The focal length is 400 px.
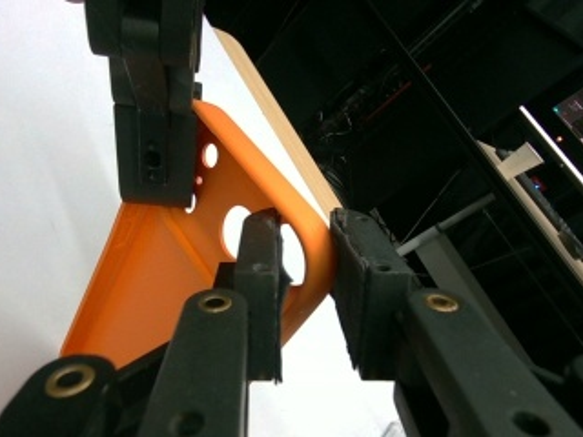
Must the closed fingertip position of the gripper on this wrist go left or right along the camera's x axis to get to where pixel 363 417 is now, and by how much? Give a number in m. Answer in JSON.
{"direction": "right", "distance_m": 0.054}

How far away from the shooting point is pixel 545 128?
1.402 meters

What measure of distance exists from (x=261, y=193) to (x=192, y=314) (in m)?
0.043

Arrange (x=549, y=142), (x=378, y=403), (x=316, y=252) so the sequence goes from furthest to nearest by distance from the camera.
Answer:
(x=549, y=142) → (x=378, y=403) → (x=316, y=252)

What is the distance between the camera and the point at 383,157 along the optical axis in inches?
75.53

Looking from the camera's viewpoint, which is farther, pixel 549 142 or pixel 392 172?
pixel 392 172

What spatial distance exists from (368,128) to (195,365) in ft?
6.840

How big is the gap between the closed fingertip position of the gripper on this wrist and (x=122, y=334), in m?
0.089

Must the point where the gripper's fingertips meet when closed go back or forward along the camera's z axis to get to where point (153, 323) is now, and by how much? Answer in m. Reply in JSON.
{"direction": "forward", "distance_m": 0.028}

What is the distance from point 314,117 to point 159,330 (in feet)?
5.399

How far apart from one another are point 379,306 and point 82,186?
0.240m

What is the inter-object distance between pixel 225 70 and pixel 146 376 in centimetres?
48.3

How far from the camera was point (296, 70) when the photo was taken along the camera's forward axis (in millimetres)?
1554

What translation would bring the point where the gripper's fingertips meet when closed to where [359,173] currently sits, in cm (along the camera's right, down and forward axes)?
(33.3, -22.8, 187.6)

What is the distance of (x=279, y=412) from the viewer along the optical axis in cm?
26.5

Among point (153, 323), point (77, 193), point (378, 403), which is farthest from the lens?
point (378, 403)

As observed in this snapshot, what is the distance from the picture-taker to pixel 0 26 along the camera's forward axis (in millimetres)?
280

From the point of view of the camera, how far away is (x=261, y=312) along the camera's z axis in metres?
0.074

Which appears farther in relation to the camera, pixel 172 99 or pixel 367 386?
pixel 367 386

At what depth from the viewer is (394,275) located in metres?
0.074

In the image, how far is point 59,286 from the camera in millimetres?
209

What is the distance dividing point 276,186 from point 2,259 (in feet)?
0.582

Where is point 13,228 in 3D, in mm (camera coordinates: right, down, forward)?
(-152, 6, 208)

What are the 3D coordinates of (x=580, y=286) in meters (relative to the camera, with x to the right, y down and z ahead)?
(0.647, 0.154, 0.914)

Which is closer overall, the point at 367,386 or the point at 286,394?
the point at 286,394

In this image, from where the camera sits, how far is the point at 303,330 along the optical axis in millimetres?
328

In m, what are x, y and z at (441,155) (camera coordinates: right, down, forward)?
(0.629, -0.264, 1.693)
